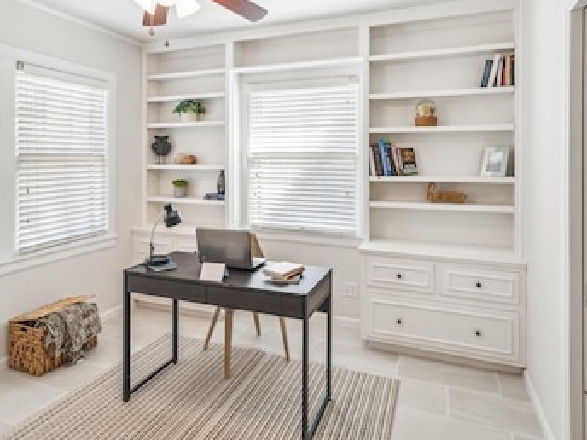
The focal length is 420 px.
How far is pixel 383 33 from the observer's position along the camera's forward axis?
10.5ft

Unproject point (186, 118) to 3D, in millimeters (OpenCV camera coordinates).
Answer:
(-1006, -981, 3860)

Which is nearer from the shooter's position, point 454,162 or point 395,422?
point 395,422

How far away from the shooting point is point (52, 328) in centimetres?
289

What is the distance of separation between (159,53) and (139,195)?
4.61ft

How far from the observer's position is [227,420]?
242 cm

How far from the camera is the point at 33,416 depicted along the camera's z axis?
245cm

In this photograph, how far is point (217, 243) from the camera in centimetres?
243

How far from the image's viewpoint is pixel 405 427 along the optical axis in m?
2.36

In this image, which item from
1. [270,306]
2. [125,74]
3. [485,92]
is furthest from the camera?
[125,74]

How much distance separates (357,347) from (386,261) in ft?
2.28

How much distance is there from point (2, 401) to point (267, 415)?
5.08 ft

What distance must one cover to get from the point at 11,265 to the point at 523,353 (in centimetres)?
345

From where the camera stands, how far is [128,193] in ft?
13.0

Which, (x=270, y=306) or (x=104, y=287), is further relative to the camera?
(x=104, y=287)

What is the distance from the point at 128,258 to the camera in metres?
4.05

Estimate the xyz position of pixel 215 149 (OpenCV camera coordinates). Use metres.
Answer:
(-0.75, -0.71, 3.97)

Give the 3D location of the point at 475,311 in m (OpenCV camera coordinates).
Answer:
(1.21, 0.58, 2.85)

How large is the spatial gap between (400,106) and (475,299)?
152cm

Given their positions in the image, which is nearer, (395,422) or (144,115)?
(395,422)

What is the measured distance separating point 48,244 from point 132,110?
4.65 feet

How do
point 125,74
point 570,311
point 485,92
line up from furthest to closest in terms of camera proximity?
point 125,74 → point 485,92 → point 570,311

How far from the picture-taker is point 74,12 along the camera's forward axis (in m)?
3.06
